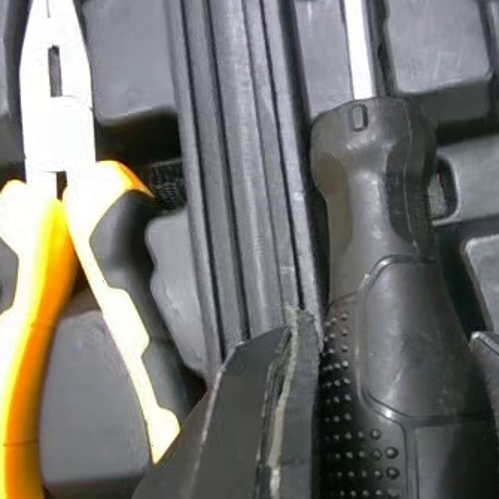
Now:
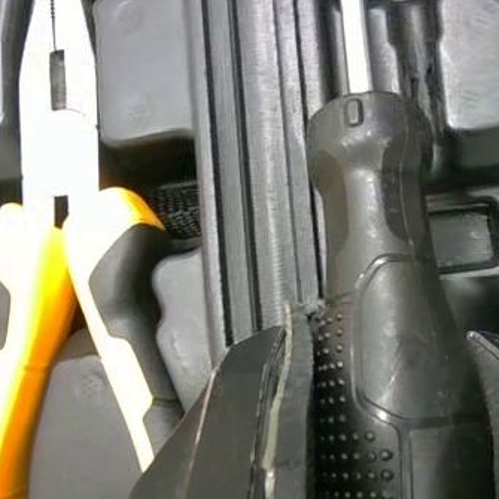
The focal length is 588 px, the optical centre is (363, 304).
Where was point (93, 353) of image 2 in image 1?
[94, 308]
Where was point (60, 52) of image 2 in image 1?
[55, 48]
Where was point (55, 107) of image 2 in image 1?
[54, 95]
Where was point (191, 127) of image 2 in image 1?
[174, 103]
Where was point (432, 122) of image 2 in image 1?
[386, 90]
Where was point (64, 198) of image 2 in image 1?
[63, 173]
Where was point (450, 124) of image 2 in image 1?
[399, 89]
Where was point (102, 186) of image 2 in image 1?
[97, 159]
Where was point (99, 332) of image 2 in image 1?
[99, 286]
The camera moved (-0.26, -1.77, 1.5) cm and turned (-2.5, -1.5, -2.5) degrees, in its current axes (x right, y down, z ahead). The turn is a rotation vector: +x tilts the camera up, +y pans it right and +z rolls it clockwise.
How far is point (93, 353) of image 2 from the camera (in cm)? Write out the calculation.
Match in image 1: (94, 308)
Lens distortion: small
Corrected for the turn = (94, 308) rotated by (2.5, 1.5, 2.5) degrees = (113, 271)
Shift in y = 271 - 353 = -82 px
Pixels from centre = 271 - 304 = -33 px
Depth = (focal length · move down - pixels from centre · move ahead) / shift = (588 · (-1.77) - (-33) · 1.5) / (-82) = (-1040.76 - (-49.5)) / (-82) = -991.26 / (-82) = 12.1 cm
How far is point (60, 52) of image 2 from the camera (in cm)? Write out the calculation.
Match in image 1: (55, 48)
Lens distortion: small
Corrected for the turn = (55, 48) rotated by (2.5, 1.5, 2.5) degrees = (80, 7)
Shift in y = 7 - 52 = -45 px
Pixels from centre = 7 - 304 = -297 px
Depth = (focal length · move down - pixels from centre · move ahead) / shift = (588 · (-1.77) - (-297) · 1.5) / (-45) = (-1040.76 - (-445.5)) / (-45) = -595.26 / (-45) = 13.2 cm
